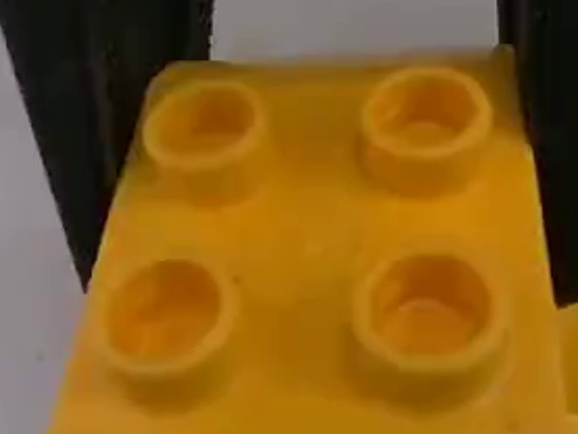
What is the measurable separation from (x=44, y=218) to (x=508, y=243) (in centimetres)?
10.3

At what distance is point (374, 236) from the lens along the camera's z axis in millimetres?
61

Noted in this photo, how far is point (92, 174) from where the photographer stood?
75 millimetres

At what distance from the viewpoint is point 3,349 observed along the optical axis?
0.423 feet

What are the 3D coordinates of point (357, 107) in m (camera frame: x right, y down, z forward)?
(0.006, -0.009, 0.069)

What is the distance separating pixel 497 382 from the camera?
5.3 cm

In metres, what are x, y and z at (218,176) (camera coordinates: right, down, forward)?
(-0.005, -0.003, 0.063)

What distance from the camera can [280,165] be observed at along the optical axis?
0.07 metres

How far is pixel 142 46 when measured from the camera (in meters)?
0.08

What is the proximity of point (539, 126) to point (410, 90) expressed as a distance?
11 mm

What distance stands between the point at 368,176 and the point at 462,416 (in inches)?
0.83

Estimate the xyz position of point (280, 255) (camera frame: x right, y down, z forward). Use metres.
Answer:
(-0.001, 0.003, 0.061)

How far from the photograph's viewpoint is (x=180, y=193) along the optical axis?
0.07 meters

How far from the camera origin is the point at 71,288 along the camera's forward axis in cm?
13.4

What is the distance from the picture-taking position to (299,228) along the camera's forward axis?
6.2cm
